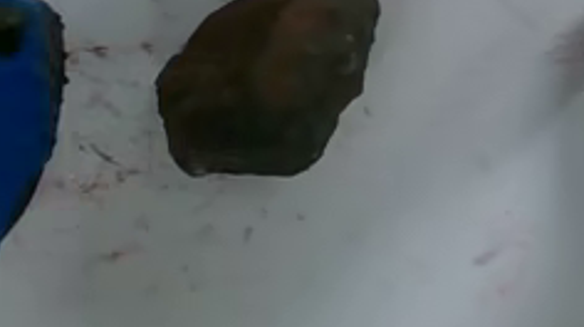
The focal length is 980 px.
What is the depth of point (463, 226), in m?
0.13
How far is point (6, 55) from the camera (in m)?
0.11
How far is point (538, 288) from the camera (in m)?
0.13
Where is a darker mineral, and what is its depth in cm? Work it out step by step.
Location: (256, 92)
Edges: (211, 13), (334, 136)
Size in pixels = √((334 − 211)² + (136 − 13)²) = 174 px
True size ≈ 2.0 cm
Distance from the camera = focal length × true size / size in pixels = 980 × 2.0 / 174 = 11.3 cm
